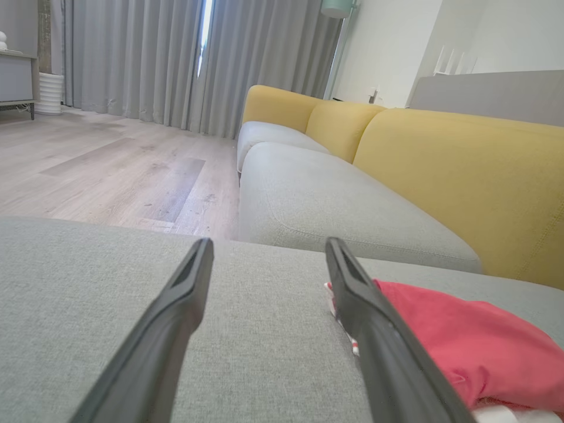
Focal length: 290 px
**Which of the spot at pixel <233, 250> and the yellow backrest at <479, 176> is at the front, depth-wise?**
The spot at pixel <233, 250>.

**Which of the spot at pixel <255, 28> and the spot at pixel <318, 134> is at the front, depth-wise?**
The spot at pixel <318, 134>.

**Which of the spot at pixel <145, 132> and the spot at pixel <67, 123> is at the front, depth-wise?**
The spot at pixel <67, 123>.

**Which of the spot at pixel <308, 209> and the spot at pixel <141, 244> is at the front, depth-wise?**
The spot at pixel <141, 244>.

